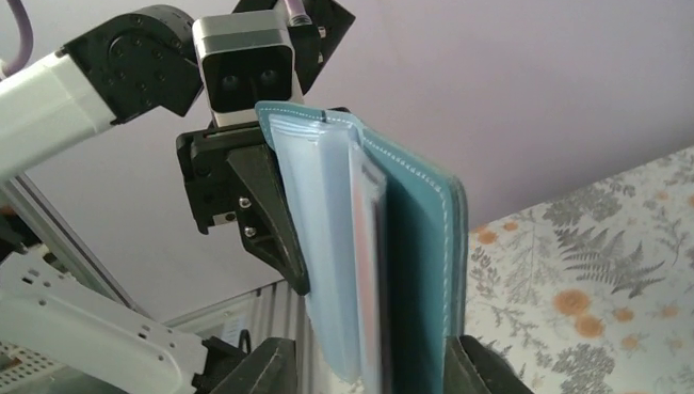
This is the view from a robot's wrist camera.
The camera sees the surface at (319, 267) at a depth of 0.180 meters.
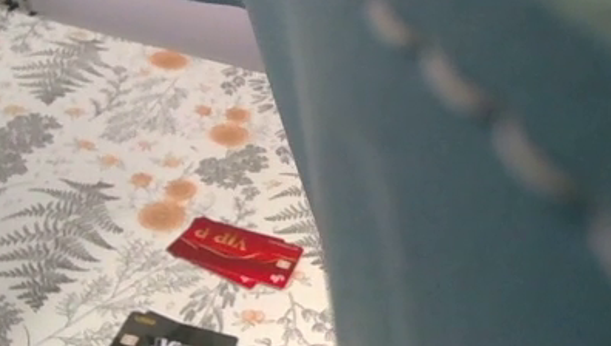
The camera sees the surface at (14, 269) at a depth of 0.561 meters.
